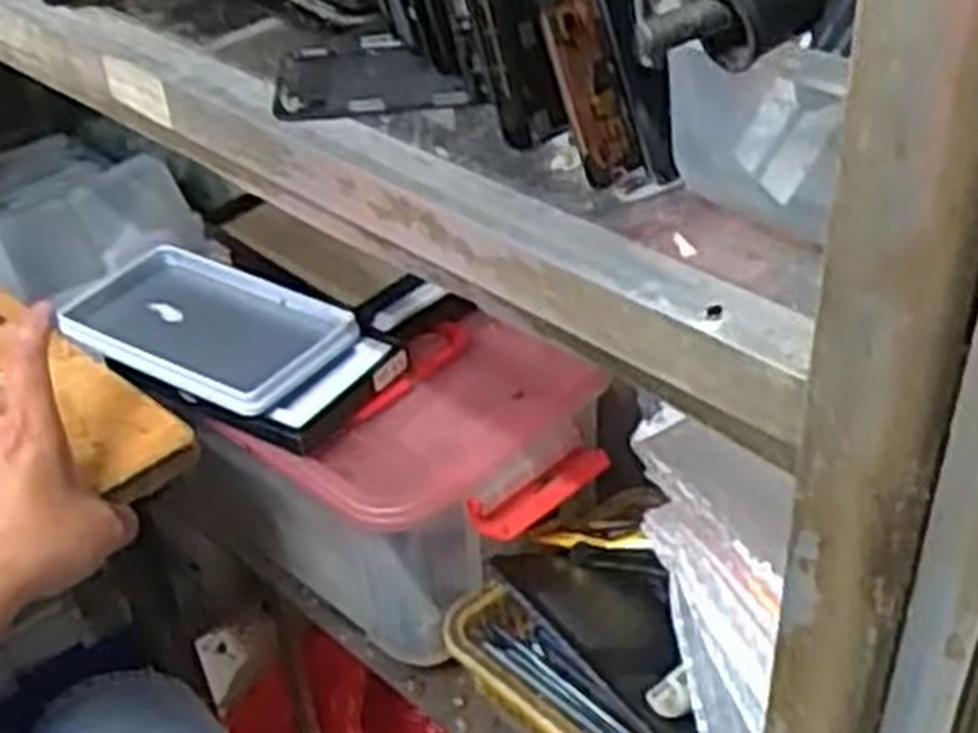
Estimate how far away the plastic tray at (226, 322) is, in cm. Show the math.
Edge pixels: (58, 315), (359, 337)
True size ≈ 19.2 cm
Size in the image = √((359 − 58)² + (337 − 315)²) = 302 px
Focal length ≈ 1250 px
Distance = focal length × true size / size in the image = 1250 × 19.2 / 302 = 79.5 cm
